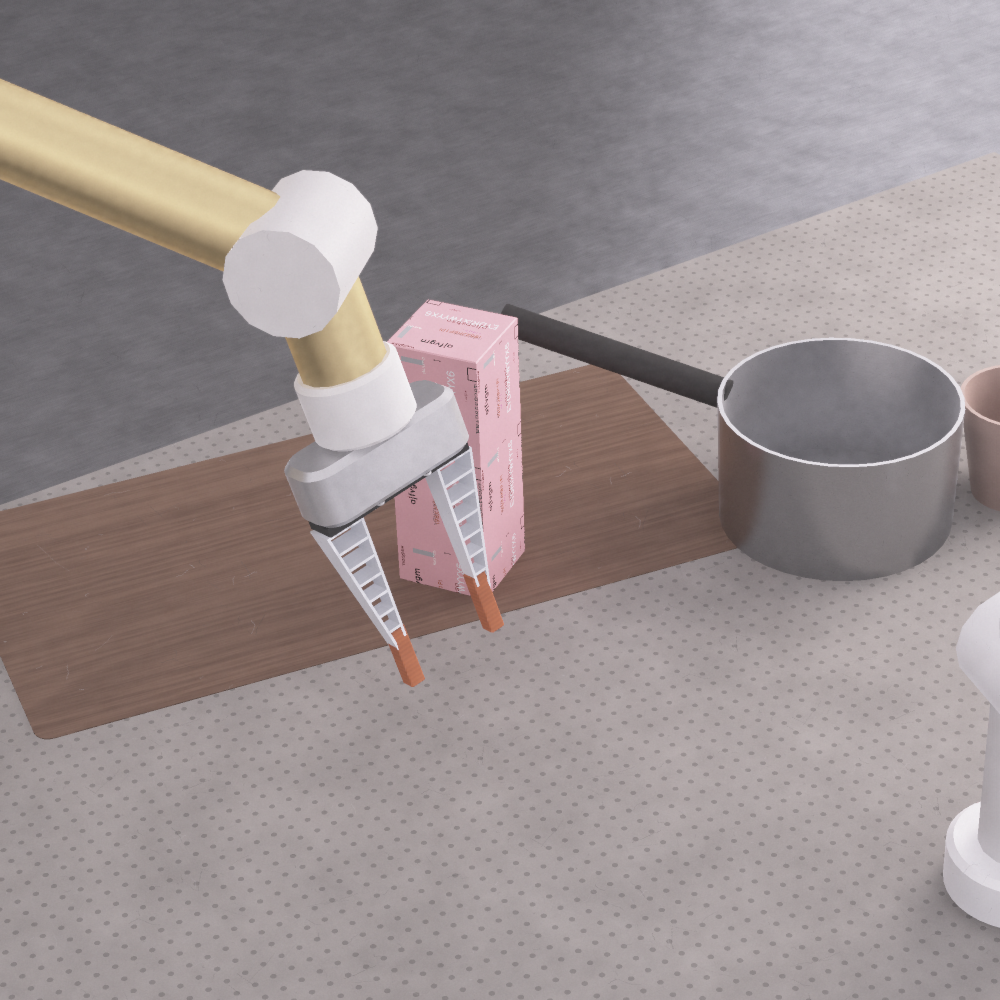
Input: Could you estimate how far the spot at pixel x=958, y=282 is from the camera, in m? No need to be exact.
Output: About 2.1m.
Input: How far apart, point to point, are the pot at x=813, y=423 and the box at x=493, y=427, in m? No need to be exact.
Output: About 0.3m.
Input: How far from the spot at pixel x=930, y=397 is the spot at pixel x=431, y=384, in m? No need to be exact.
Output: About 0.5m.
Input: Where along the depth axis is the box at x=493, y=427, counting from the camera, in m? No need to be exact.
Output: About 1.7m.
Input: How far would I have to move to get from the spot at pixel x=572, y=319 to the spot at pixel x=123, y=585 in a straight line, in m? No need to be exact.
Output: About 0.5m.
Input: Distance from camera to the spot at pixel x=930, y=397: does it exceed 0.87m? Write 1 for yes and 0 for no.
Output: 1
